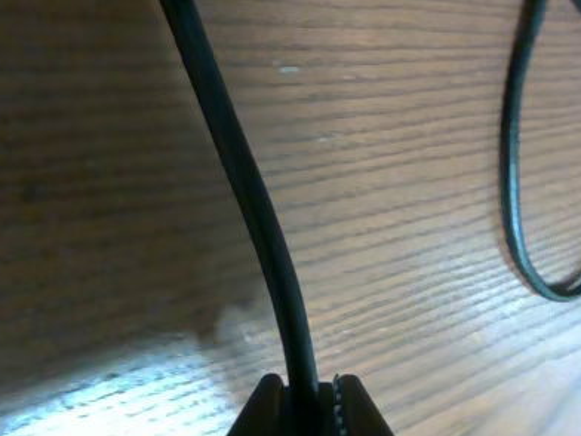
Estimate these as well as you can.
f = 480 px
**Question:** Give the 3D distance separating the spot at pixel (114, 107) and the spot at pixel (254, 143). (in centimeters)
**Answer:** 2.8 cm.

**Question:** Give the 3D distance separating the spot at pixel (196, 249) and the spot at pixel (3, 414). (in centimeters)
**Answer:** 4.6 cm.

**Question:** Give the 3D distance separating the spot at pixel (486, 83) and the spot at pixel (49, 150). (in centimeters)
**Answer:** 11.4 cm.

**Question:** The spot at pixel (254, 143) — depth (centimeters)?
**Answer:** 10.3 cm.

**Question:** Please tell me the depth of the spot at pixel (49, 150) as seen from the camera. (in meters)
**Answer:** 0.083 m.

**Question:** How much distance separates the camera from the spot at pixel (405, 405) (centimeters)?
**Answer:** 15.0 cm.

